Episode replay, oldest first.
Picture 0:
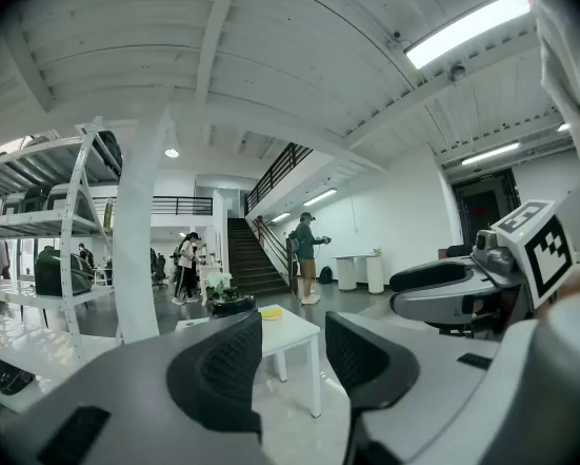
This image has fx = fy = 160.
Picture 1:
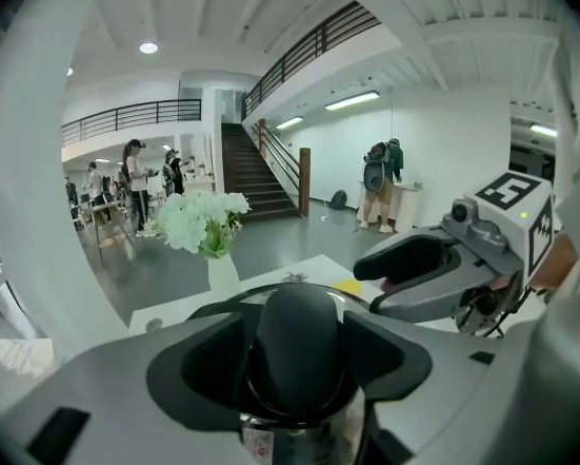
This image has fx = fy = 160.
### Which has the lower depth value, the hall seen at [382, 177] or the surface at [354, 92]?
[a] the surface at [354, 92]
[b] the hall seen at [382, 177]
[b]

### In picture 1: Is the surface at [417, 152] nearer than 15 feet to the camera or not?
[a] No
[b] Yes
[b]

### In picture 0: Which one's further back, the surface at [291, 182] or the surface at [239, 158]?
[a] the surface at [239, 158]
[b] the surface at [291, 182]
[a]

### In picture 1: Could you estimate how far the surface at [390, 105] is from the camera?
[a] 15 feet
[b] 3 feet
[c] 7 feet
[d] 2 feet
[c]

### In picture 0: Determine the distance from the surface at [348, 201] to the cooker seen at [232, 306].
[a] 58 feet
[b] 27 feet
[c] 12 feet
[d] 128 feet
[c]

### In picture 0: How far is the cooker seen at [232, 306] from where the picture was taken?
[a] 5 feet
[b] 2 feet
[b]

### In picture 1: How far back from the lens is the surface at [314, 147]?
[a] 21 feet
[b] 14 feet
[b]

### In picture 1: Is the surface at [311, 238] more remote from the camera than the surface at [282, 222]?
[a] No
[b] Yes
[a]

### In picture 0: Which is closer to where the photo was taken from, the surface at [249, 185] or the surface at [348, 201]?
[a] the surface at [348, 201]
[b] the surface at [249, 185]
[a]

